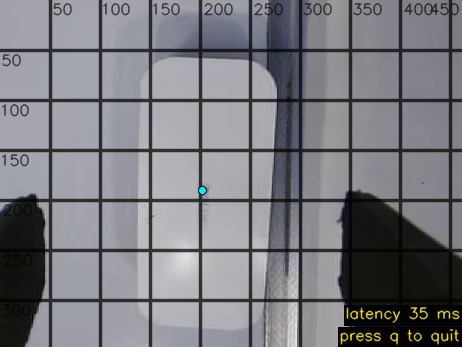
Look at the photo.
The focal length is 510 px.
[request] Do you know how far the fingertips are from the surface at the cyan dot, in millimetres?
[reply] Approximately 122 mm.
